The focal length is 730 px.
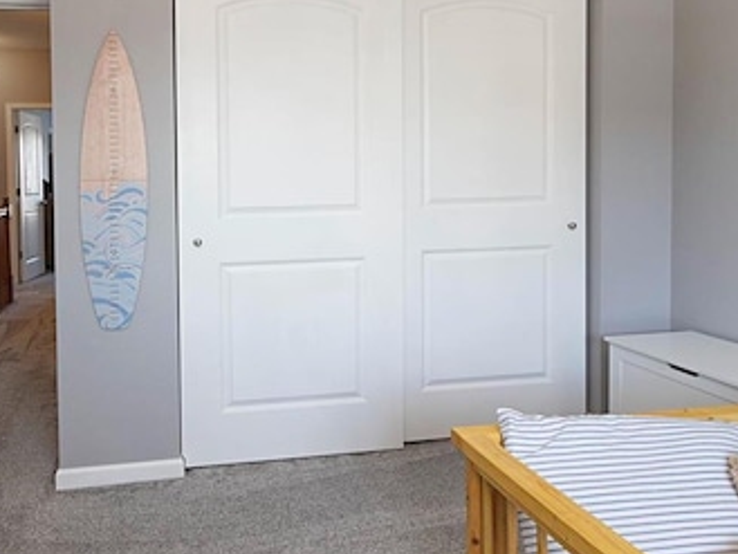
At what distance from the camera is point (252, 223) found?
8.77 ft

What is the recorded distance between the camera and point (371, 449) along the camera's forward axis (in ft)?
9.55

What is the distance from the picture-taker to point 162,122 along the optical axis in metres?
2.52

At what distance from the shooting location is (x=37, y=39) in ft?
21.2

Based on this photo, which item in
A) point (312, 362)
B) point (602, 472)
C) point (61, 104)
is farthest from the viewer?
point (312, 362)

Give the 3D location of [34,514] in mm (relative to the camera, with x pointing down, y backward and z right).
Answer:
(777, -2316, -1097)

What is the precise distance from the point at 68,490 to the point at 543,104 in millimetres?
2357

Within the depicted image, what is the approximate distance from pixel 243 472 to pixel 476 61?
1.84 meters

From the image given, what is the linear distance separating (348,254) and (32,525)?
4.69 ft

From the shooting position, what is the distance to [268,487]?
8.46 feet

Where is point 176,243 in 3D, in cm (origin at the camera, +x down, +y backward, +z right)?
(-12, -259, -71)

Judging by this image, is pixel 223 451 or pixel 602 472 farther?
pixel 223 451

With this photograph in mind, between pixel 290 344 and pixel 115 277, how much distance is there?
0.71 meters

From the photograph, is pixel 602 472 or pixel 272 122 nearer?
pixel 602 472

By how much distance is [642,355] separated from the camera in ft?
9.01

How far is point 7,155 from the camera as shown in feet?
22.4

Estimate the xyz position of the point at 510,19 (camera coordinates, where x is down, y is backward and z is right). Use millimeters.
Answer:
(-1046, -2953, 562)

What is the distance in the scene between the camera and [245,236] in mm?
2671

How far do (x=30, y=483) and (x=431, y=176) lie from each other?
191 cm

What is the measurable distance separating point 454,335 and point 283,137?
1070mm

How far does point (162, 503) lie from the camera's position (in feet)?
8.01

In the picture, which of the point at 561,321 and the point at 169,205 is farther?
the point at 561,321

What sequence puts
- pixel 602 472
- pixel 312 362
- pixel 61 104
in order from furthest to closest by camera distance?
pixel 312 362, pixel 61 104, pixel 602 472
